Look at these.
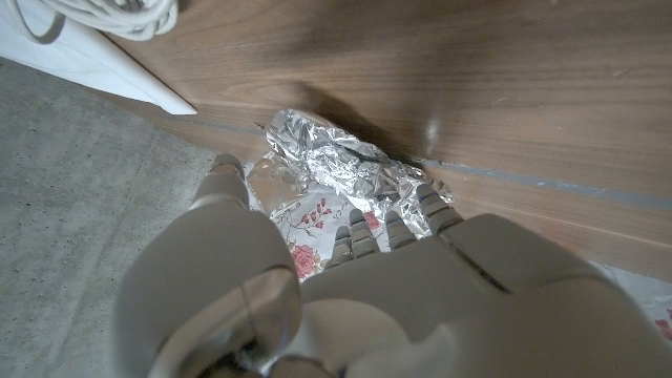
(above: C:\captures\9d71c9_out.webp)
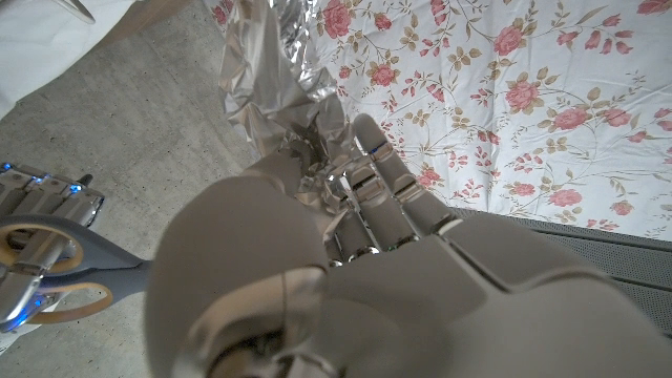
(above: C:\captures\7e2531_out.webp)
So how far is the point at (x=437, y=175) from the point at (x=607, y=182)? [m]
0.385 m.

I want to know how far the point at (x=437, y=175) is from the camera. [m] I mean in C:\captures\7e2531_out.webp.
0.808 m.

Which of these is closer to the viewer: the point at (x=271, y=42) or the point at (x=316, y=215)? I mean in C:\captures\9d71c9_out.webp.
The point at (x=271, y=42).

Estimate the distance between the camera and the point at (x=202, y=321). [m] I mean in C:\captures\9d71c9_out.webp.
0.042 m.

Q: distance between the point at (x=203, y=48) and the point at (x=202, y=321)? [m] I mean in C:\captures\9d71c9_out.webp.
0.226 m.

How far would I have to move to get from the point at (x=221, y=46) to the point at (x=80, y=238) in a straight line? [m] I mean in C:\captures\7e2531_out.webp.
1.036 m.

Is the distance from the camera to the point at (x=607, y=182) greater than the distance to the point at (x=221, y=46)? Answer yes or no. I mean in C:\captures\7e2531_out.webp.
No.

